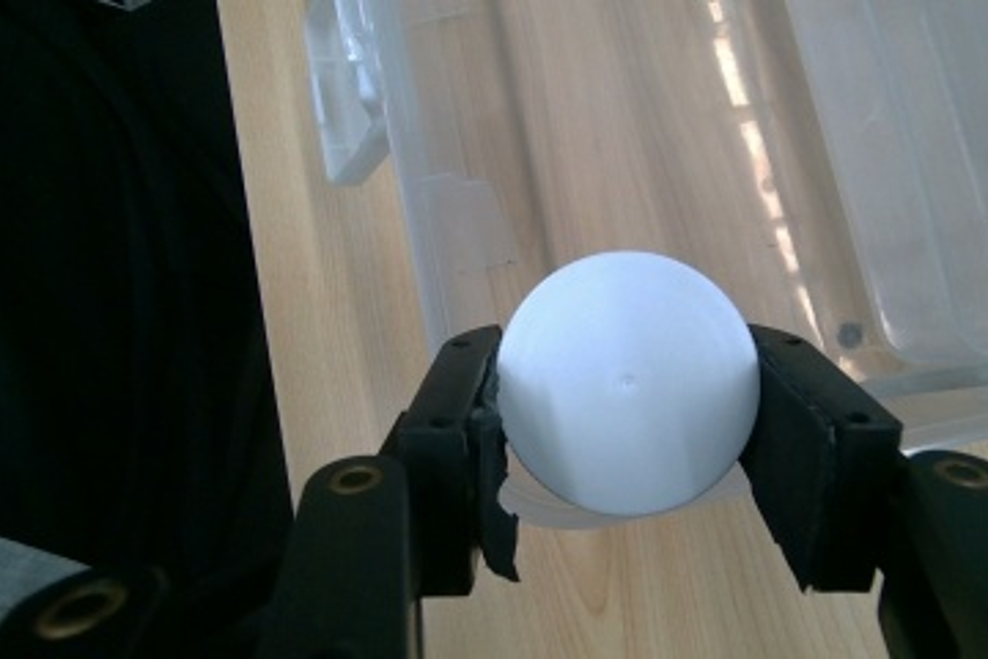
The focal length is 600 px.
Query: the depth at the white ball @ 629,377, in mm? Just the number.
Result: 88
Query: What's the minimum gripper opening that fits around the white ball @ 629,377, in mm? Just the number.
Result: 39
